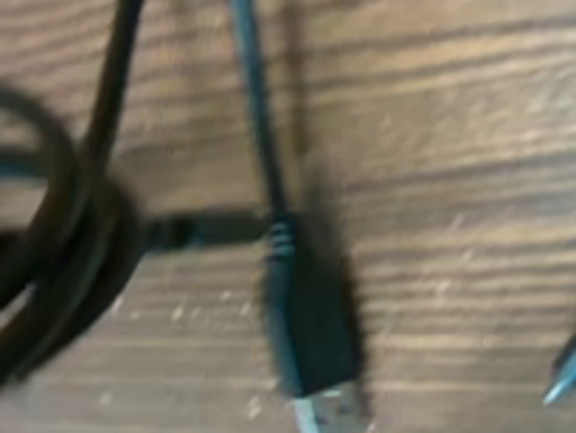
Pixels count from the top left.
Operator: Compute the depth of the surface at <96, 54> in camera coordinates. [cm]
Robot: 22.5 cm
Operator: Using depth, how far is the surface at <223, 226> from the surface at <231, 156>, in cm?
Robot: 1.6 cm
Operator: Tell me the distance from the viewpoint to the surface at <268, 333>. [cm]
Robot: 20.6 cm
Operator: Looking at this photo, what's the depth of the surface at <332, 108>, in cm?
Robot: 18.5 cm
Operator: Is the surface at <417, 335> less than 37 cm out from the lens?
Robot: yes
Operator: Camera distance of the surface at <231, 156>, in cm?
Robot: 20.5 cm
